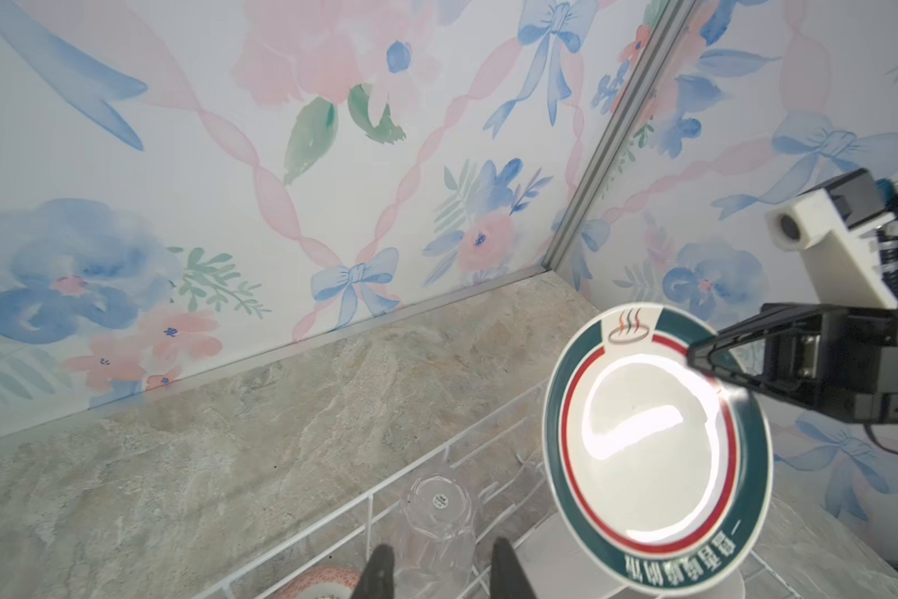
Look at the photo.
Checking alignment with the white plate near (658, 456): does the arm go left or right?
Looks like right.
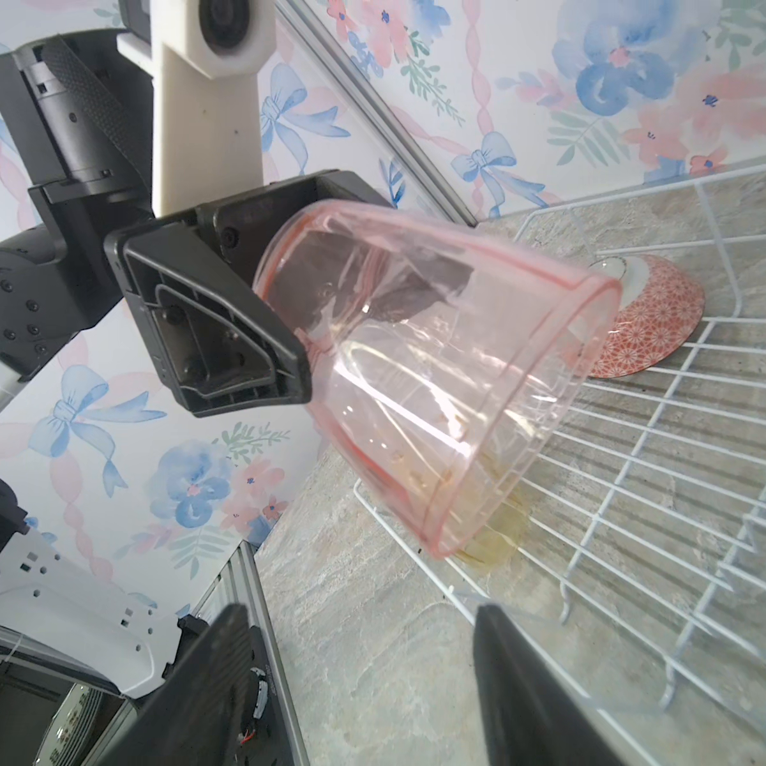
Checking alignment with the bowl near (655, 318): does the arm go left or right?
Looks like right.
